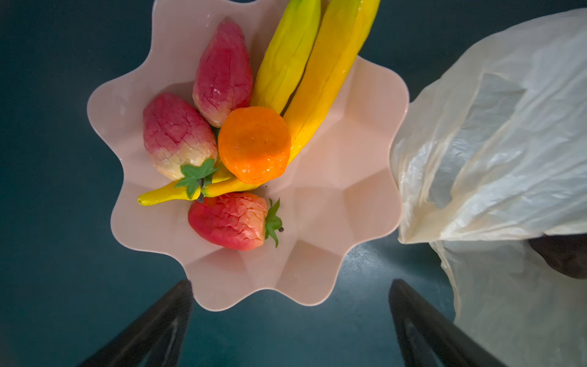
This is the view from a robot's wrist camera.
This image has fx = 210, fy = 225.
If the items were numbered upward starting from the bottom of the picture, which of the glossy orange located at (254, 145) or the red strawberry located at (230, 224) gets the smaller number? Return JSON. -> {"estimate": "the red strawberry"}
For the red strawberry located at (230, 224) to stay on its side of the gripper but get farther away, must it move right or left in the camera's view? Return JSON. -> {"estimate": "left"}
